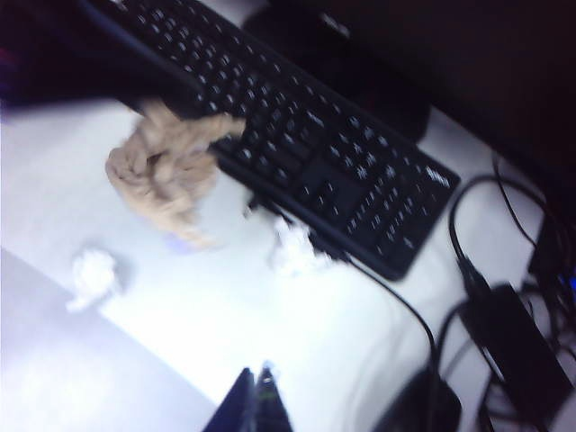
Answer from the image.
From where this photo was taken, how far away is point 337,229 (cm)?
43.6 centimeters
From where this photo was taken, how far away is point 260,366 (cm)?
9.1 centimeters
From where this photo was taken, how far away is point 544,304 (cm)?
48.9 centimeters
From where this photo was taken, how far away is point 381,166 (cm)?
46.1 centimeters
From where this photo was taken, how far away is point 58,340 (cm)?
36.6 centimeters
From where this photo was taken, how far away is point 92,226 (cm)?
40.8 centimeters
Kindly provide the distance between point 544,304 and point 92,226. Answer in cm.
51.3 centimeters
